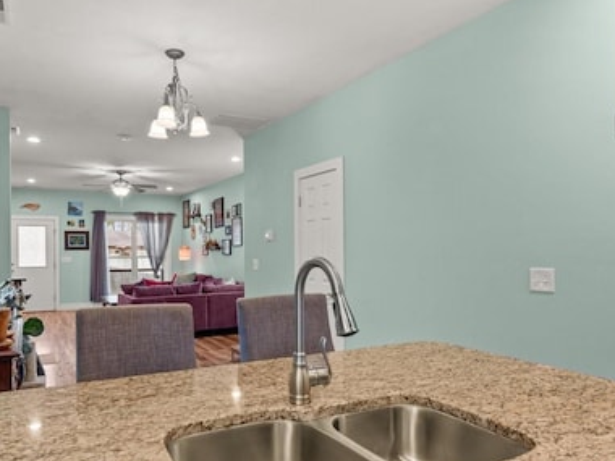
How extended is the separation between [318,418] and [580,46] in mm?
2130

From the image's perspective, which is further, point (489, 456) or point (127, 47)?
point (127, 47)

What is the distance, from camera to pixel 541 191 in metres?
2.43

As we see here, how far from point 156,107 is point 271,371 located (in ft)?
10.7

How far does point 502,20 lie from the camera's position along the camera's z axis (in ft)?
8.69

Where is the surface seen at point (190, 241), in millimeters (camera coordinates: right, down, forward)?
(-2672, 271, 10130)

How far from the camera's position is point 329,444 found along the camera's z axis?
103cm

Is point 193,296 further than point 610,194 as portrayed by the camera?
Yes

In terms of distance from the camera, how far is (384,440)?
1.23 m

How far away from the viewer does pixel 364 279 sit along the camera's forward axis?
11.4 ft

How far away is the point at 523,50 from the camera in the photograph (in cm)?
254

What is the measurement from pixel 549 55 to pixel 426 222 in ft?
3.52

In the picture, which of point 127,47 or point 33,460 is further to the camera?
point 127,47

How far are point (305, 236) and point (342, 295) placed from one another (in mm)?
3119

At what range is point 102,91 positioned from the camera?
142 inches

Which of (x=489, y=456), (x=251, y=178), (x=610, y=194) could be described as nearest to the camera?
(x=489, y=456)

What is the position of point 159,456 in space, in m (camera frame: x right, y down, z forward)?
(-0.28, 0.43, 0.82)

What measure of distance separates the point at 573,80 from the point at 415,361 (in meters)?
1.59

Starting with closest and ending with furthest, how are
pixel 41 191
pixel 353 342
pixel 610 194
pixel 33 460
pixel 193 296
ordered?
pixel 33 460
pixel 610 194
pixel 353 342
pixel 193 296
pixel 41 191

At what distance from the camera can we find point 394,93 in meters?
3.30

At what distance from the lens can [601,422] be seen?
1.08 m

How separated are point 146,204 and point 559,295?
9.15 meters

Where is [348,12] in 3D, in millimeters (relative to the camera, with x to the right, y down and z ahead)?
(205, -1175, 2610)
